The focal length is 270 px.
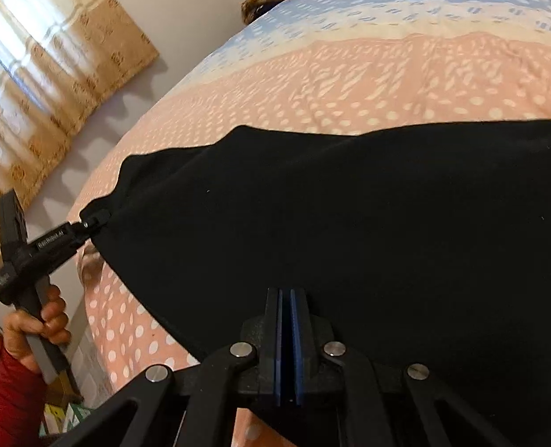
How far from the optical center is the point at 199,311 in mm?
156

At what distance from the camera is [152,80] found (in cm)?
132.4

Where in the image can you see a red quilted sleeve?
(0,375)

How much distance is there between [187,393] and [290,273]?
0.287 ft

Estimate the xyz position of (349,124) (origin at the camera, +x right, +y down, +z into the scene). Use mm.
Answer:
(57, -76, 194)

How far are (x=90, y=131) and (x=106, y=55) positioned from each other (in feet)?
1.422

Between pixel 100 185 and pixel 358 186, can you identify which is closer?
pixel 358 186

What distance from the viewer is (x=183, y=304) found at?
165 millimetres

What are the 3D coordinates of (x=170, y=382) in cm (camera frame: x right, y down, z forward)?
(-3.0, 4.5, 6.3)

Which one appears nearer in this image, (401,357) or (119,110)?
(401,357)

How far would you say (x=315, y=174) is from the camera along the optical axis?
0.532ft

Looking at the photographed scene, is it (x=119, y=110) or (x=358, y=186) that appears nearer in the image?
(x=358, y=186)

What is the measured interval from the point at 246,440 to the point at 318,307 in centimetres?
8.2

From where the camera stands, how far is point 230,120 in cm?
30.6

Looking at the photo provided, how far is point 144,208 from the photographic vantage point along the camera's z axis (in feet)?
0.806

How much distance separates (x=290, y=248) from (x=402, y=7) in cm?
47.6

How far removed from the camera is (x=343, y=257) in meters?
0.132

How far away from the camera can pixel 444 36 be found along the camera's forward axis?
212mm
